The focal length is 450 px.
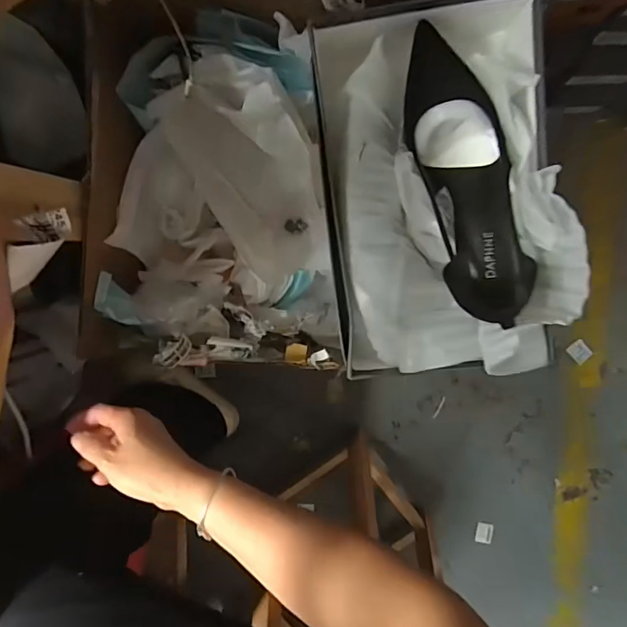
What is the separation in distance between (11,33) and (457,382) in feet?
2.96

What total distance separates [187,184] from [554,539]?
3.408 ft

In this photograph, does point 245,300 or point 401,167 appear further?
point 245,300

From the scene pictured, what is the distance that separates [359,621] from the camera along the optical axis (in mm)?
300

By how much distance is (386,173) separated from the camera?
0.38 m

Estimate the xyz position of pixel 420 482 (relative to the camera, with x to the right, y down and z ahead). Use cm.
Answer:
(23.5, 37.1, 98.8)

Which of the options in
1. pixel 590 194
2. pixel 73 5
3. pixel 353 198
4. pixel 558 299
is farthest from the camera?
pixel 590 194

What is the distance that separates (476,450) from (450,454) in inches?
2.23

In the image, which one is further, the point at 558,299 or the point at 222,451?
the point at 222,451

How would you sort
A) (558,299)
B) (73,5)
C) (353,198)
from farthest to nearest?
(73,5)
(353,198)
(558,299)

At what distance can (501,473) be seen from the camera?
3.210ft

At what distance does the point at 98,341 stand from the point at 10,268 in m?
0.20

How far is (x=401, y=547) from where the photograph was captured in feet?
3.05

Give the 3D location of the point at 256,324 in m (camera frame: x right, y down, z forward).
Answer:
(-0.074, 0.015, 0.578)

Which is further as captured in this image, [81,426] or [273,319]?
[273,319]

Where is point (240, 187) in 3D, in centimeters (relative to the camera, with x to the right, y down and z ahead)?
(-9.8, -17.1, 60.8)

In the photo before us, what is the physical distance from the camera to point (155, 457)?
378 mm

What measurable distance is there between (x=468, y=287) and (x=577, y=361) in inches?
27.24

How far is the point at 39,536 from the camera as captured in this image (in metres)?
0.55

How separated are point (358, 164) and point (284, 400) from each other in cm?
70.0

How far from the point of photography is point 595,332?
899 mm

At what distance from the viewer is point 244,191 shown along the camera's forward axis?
60.6 centimetres

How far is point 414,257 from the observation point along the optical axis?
38.9 centimetres
